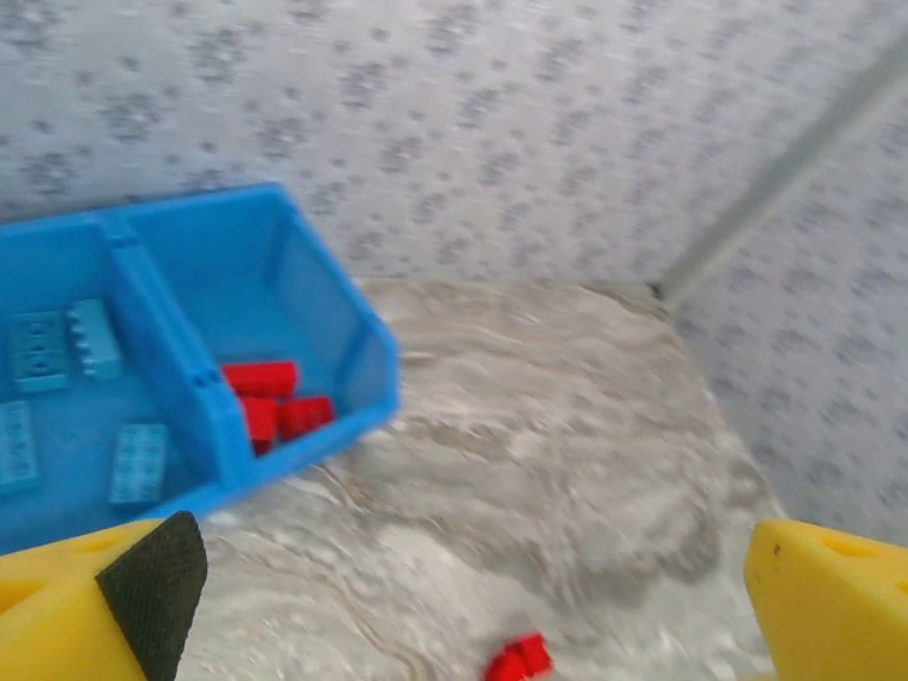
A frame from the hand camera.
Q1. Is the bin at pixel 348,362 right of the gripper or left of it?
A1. left

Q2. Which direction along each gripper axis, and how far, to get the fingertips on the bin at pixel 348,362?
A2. left 11.1 cm; down 17.1 cm; forward 39.3 cm

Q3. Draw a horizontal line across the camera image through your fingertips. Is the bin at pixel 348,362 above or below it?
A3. above

